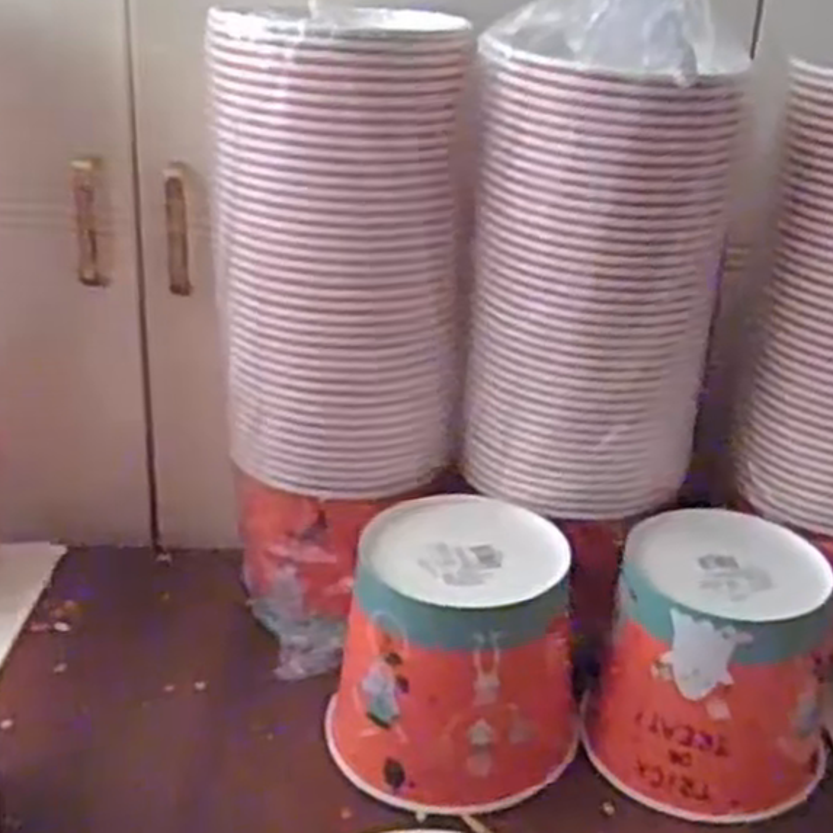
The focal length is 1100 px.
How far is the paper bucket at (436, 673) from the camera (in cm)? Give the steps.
Edge pixels: (450, 495), (450, 815)
True span ~ 20.1 cm
Span in pixels = 815 - 495 = 320 px
Distance = focal length * true span / span in pixels = 1100 * 20.1 / 320 = 69.1 cm
